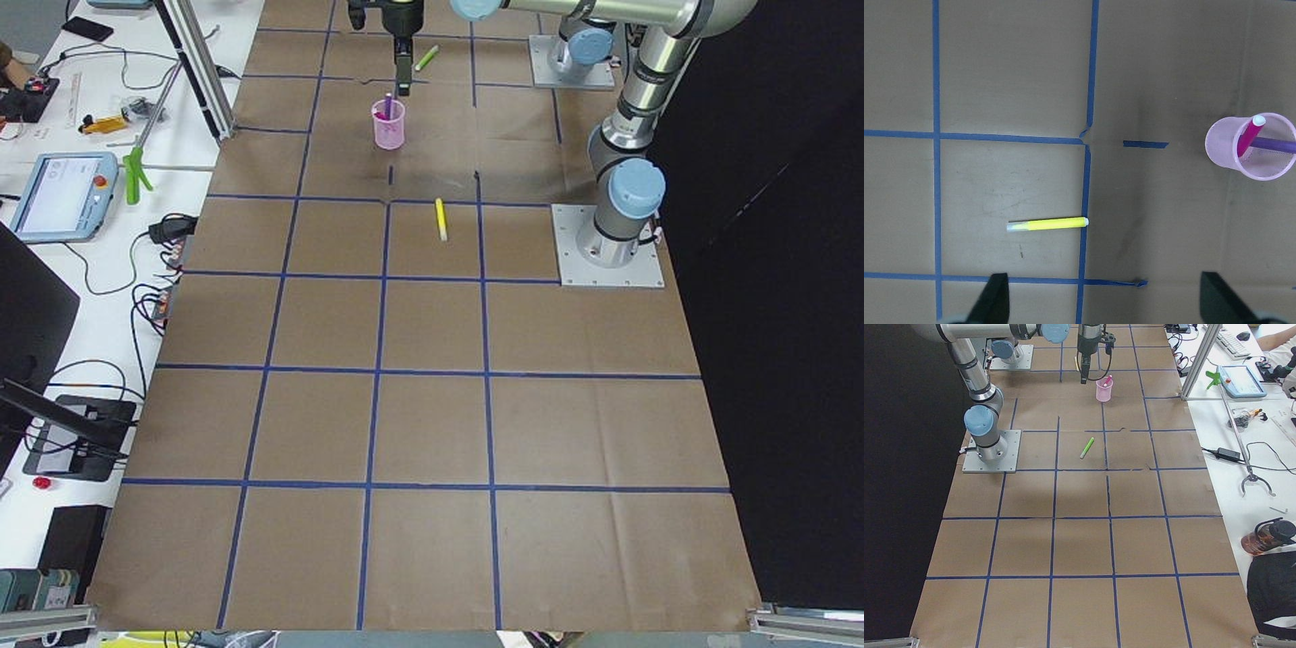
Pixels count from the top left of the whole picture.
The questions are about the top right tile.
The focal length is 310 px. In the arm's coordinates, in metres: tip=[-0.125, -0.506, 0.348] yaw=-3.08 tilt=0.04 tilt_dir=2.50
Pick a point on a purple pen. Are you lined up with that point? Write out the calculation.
Purple pen: pixel (1275, 143)
Where the gripper would land: (1082, 170)
Offset right in the picture ≈ 0.258 m
Offset up in the picture ≈ 0.046 m
Picture right, in the arm's axes = (cos(yaw), sin(yaw)) = (cos(-3.08), sin(-3.08)) = (-0.998, -0.062)
Picture up, in the arm's axes = (-sin(yaw), cos(yaw)) = (0.062, -0.998)
Move = offset right × picture right + offset up × picture up = 0.258 × (-0.998, -0.062) + 0.046 × (0.062, -0.998) = (-0.255, -0.062) m
New position = tip + move = (-0.125, -0.506) + (-0.255, -0.062) = (-0.380, -0.568) m
Distance to move = √((-0.255)² + (-0.062)²) = 0.262 m
Lined up (within 0.02 m)? 0.262 ≥ 0.02, so no
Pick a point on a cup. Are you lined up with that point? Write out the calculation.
Cup: pixel (1226, 152)
Where the gripper would land: (1082, 170)
Offset right in the picture ≈ 0.200 m
Offset up in the picture ≈ 0.034 m
Picture right, in the arm's axes = (cos(yaw), sin(yaw)) = (cos(-3.08), sin(-3.08)) = (-0.998, -0.062)
Picture up, in the arm's axes = (-sin(yaw), cos(yaw)) = (0.062, -0.998)
Move = offset right × picture right + offset up × picture up = 0.200 × (-0.998, -0.062) + 0.034 × (0.062, -0.998) = (-0.197, -0.046) m
New position = tip + move = (-0.125, -0.506) + (-0.197, -0.046) = (-0.322, -0.552) m
Distance to move = √((-0.197)² + (-0.046)²) = 0.202 m
Lined up (within 0.02 m)? 0.202 ≥ 0.02, so no
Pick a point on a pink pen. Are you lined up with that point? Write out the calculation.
Pink pen: pixel (1248, 136)
Where the gripper would land: (1082, 170)
Offset right in the picture ≈ 0.218 m
Offset up in the picture ≈ 0.057 m
Picture right, in the arm's axes = (cos(yaw), sin(yaw)) = (cos(-3.08), sin(-3.08)) = (-0.998, -0.062)
Picture up, in the arm's axes = (-sin(yaw), cos(yaw)) = (0.062, -0.998)
Move = offset right × picture right + offset up × picture up = 0.218 × (-0.998, -0.062) + 0.057 × (0.062, -0.998) = (-0.214, -0.070) m
New position = tip + move = (-0.125, -0.506) + (-0.214, -0.070) = (-0.339, -0.576) m
Distance to move = √((-0.214)² + (-0.070)²) = 0.225 m
Lined up (within 0.02 m)? 0.225 ≥ 0.02, so no
